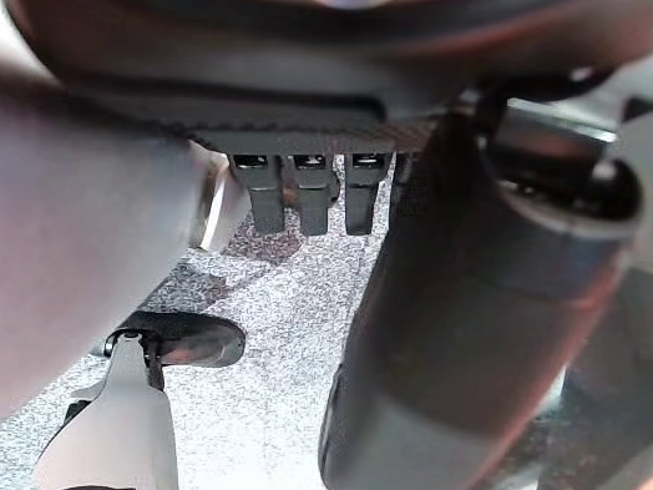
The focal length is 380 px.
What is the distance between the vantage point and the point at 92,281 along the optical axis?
81mm

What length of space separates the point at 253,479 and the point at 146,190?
2.288 feet

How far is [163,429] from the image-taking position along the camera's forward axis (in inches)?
13.37

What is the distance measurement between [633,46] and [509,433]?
0.203 ft

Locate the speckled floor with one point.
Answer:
(272, 348)

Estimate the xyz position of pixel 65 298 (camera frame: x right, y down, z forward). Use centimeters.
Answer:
(-5.2, 1.1, 7.5)

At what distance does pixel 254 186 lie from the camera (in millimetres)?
134

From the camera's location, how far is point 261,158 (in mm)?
116

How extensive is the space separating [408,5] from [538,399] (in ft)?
0.206

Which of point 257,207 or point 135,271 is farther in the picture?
point 257,207

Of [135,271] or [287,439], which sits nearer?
[135,271]

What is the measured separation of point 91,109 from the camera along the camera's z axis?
0.071 metres

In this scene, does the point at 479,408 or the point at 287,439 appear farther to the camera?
the point at 287,439

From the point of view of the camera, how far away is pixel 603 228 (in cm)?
4.8

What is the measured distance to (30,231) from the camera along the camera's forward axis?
6.4 cm

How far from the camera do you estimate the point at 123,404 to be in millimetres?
345

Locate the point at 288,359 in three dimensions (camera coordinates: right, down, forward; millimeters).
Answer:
(-59, 179, 591)

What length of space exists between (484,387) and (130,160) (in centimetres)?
8.5
